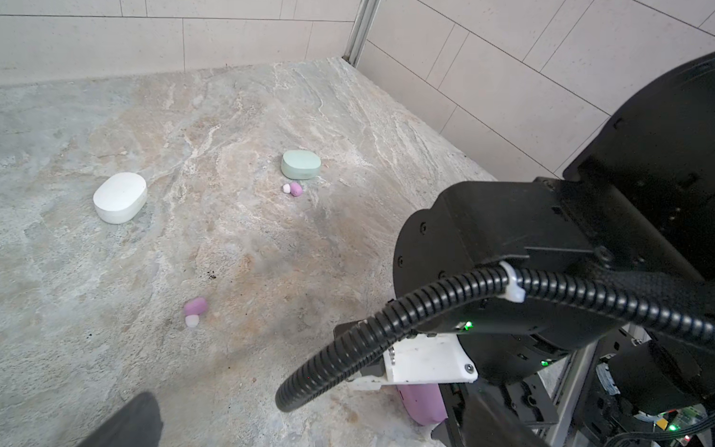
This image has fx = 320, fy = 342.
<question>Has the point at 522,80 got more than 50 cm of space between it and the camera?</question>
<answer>yes</answer>
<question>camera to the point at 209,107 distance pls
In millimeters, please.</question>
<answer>Estimated at 478 mm.</answer>
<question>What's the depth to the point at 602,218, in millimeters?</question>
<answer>Roughly 148 mm.</answer>
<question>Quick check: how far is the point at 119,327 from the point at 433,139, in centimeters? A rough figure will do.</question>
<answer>Roughly 61 cm in a straight line.</answer>
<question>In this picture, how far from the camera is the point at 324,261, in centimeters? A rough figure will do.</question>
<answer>It's roughly 38 cm from the lens.</answer>
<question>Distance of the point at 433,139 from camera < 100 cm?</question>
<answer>yes</answer>
